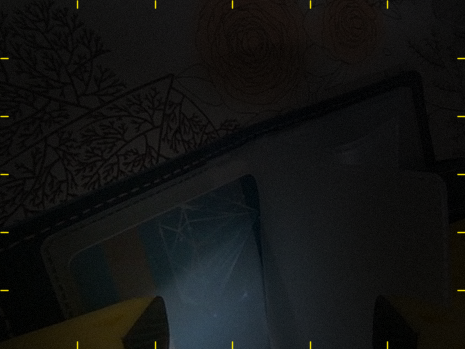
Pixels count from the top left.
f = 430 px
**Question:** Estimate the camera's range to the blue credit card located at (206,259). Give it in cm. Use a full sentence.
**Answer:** The depth of the blue credit card located at (206,259) is 12.3cm.

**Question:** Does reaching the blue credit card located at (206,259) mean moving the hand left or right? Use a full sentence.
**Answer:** The side of the gripper that the blue credit card located at (206,259) is on is the left.

